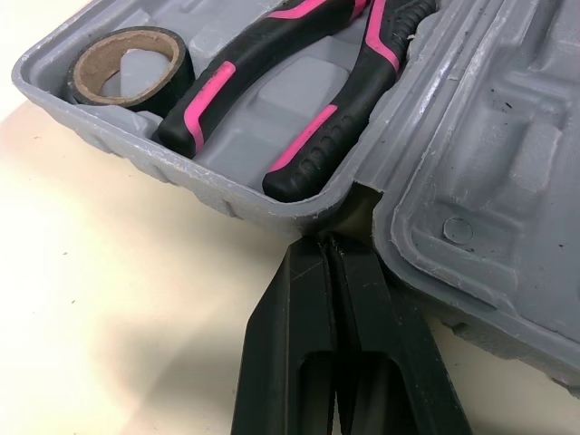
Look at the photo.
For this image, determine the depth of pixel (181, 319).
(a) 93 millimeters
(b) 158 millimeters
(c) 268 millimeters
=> (a) 93 millimeters
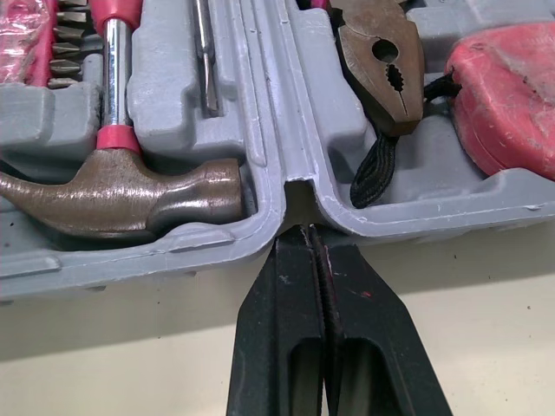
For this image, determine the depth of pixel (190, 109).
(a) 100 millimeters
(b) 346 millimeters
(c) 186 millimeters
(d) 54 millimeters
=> (a) 100 millimeters
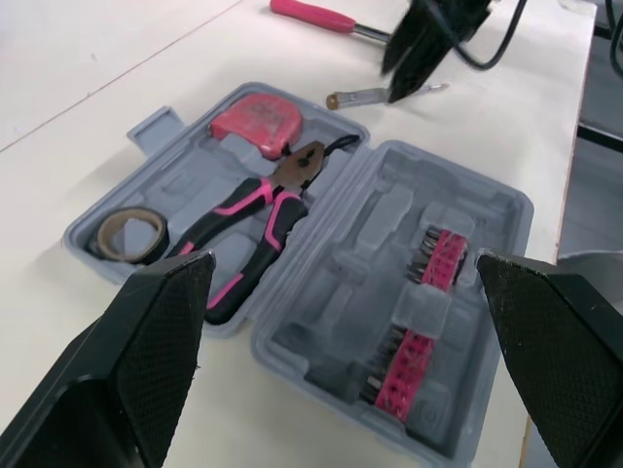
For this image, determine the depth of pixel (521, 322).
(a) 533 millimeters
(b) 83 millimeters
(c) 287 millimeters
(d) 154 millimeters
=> (b) 83 millimeters
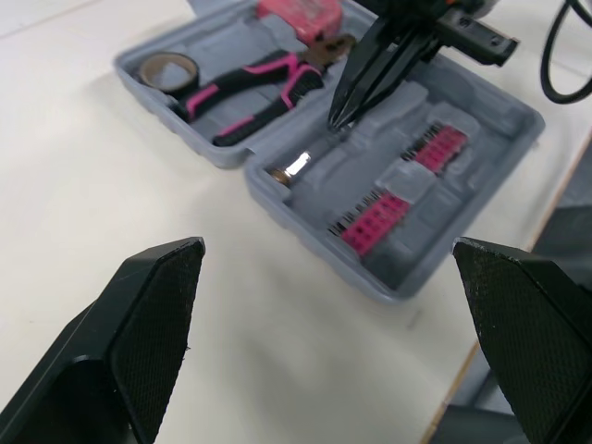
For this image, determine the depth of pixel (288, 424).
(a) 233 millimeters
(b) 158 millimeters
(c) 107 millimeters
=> (b) 158 millimeters
